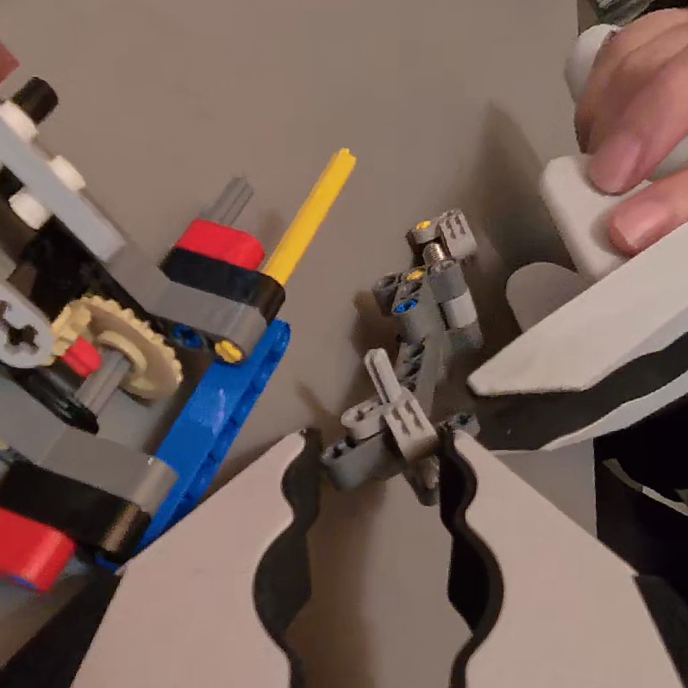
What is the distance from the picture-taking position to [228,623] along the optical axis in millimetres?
82

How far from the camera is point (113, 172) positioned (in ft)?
0.49

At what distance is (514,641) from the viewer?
7.7 centimetres

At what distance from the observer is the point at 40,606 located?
105 mm

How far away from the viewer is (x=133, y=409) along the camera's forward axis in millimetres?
131

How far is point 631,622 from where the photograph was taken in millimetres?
80

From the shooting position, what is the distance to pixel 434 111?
268 mm

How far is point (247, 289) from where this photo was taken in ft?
0.41
